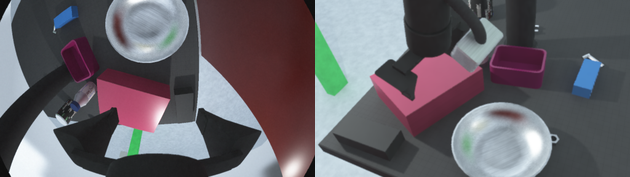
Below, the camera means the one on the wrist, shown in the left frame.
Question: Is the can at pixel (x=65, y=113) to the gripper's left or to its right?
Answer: I'd say left.

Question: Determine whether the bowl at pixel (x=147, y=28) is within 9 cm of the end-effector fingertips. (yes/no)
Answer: No

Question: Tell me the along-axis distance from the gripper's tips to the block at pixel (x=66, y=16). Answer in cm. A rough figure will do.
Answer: Roughly 12 cm.

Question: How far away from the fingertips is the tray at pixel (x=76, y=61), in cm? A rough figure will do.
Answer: I'd put it at 34 cm.

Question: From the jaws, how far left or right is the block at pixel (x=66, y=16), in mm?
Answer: That's 262 mm to the left.

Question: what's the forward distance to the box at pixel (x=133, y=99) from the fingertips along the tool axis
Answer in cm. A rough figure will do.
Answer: 14 cm.

